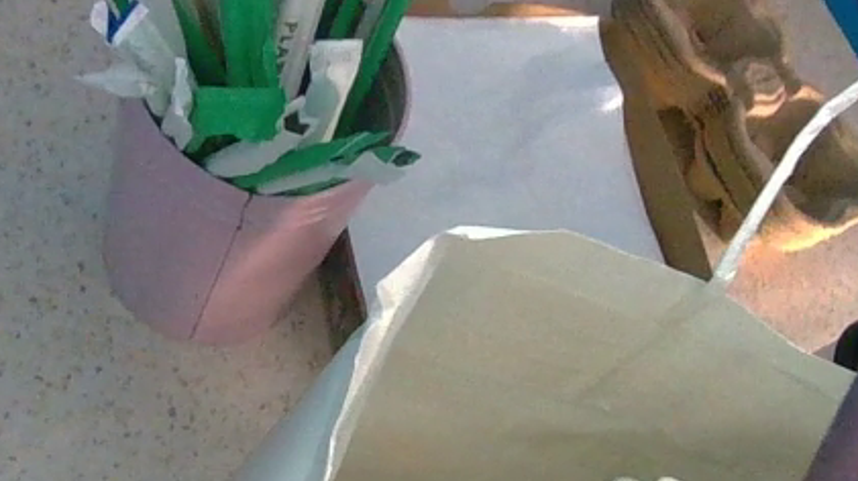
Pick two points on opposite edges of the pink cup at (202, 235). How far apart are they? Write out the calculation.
True span: about 8.8 cm
Opposite edges: (108, 202), (309, 274)
Span in the image = sqrt((309 - 108)^2 + (274 - 202)^2) = 214 px
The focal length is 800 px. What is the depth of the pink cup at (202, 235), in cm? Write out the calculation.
Depth = focal length * true span / span in the image = 800 * 8.8 / 214 = 32.9 cm
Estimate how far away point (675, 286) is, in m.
0.175
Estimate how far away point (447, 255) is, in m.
0.165
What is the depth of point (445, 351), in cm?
20.5
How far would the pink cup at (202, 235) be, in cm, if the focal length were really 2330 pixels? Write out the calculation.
Depth = focal length * true span / span in the image = 2330 * 8.8 / 214 = 95.8 cm
